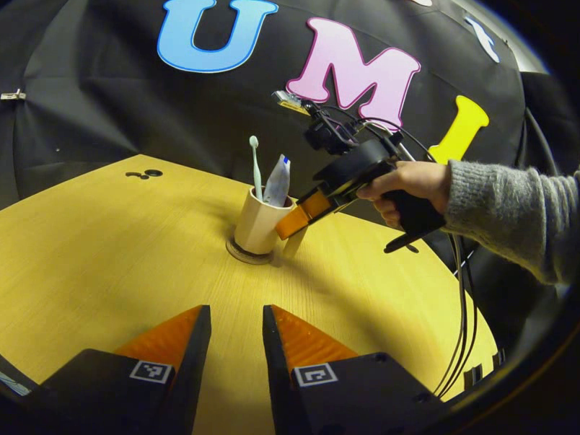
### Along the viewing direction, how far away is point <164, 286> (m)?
approx. 0.261 m

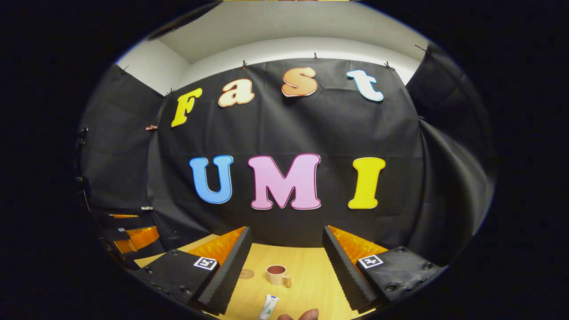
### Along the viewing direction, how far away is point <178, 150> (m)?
approx. 0.788 m

